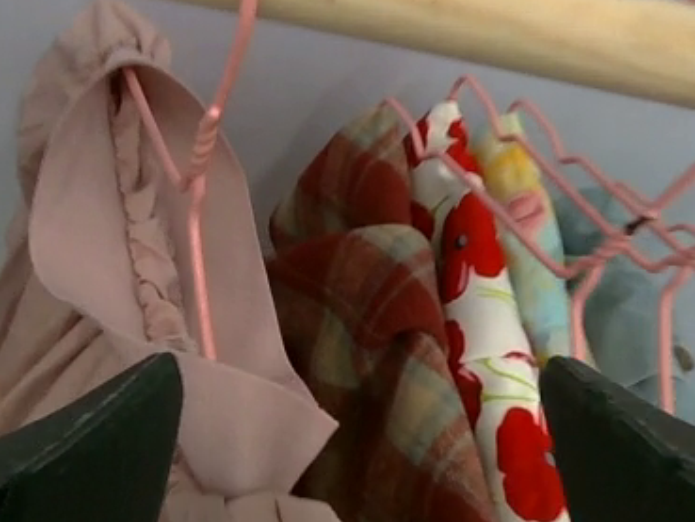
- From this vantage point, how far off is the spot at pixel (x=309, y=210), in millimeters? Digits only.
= 483
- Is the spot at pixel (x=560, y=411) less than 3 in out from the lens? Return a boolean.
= False
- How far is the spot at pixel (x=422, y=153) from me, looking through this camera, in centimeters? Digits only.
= 43.6
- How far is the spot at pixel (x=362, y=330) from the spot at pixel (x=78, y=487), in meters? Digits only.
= 0.298
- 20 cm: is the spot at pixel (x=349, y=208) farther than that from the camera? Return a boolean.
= True
